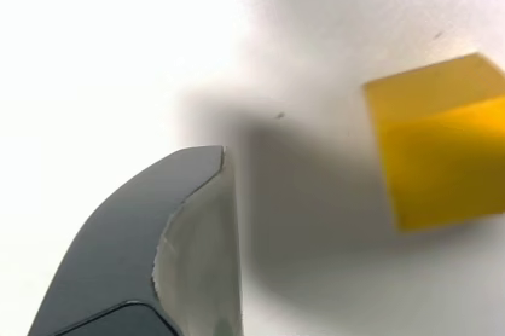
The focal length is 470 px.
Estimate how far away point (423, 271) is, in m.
0.213
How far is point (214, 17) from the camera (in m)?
0.167
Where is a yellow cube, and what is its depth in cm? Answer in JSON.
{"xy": [447, 119], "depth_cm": 13.4}
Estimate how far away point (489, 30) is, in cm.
15.7
